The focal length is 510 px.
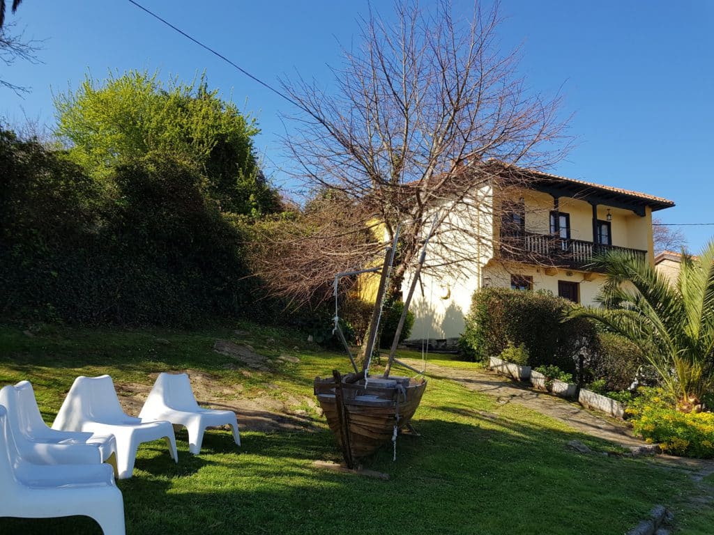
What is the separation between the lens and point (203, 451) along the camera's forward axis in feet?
20.9

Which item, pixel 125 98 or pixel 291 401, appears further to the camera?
pixel 125 98

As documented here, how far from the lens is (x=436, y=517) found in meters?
5.01

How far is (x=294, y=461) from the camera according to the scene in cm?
641

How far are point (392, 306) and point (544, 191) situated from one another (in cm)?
930

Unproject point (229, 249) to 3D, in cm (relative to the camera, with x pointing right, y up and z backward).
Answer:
(-399, 55, -1586)

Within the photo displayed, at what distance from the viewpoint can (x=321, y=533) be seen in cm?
430

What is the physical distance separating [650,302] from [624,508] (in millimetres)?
7147

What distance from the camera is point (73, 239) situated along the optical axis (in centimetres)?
1194

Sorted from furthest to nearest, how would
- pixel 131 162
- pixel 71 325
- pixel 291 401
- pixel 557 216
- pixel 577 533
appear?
pixel 557 216
pixel 131 162
pixel 71 325
pixel 291 401
pixel 577 533

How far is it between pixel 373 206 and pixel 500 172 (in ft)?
9.69

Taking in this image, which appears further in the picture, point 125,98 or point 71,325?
point 125,98

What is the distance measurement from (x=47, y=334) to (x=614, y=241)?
23.8 metres

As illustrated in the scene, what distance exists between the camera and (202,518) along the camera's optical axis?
14.2 ft

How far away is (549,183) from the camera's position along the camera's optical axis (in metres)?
20.2

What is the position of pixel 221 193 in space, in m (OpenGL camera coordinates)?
(-5.58, 3.06, -20.92)

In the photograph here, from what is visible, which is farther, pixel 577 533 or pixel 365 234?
pixel 365 234

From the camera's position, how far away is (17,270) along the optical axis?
35.5 feet

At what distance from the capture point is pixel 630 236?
2516 centimetres

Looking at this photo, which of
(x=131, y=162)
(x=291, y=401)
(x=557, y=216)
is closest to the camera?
(x=291, y=401)

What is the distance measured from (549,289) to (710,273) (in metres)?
9.48

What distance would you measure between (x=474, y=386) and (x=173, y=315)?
799 cm

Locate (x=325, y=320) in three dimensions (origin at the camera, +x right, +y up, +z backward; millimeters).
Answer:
(-977, -1657, -16000)
